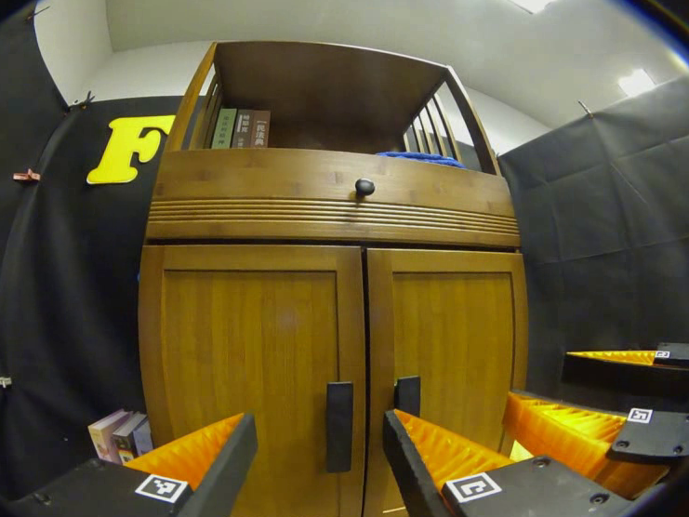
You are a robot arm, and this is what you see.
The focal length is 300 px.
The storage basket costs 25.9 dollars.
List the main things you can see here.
A wooden cabinet, some books, a yellow letter, black sheeting, ceiling lights and orange and black gripper fingers.
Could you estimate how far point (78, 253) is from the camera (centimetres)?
59.0 cm
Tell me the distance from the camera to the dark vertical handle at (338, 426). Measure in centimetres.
28.8 cm
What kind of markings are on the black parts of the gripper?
They have square black-and-white marker tags on them.
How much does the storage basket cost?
It costs 25.9 dollars.
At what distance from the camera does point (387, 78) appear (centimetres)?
65.8 cm
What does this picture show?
A brown wooden cabinet with an open top shelf stands between black-draped walls, with orange and black gripper fingers in the foreground.
